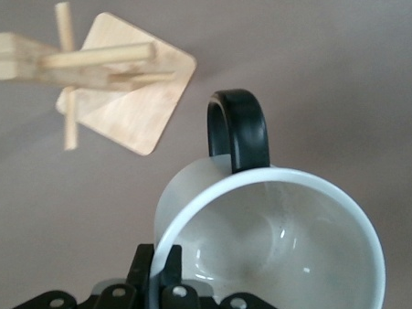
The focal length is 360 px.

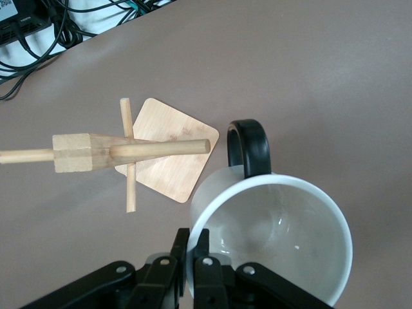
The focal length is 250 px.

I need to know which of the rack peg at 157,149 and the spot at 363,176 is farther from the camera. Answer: spot at 363,176
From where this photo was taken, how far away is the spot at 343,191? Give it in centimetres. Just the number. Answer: 49.7
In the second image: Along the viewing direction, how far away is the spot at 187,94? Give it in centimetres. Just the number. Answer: 49.7
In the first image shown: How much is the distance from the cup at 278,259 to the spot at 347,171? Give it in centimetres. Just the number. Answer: 36.8
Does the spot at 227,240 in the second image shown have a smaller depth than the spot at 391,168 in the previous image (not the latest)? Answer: Yes.
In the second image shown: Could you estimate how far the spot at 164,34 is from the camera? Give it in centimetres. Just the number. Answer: 49.3
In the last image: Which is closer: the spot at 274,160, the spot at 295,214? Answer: spot at 295,214
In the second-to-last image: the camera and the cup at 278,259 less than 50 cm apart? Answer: Yes.
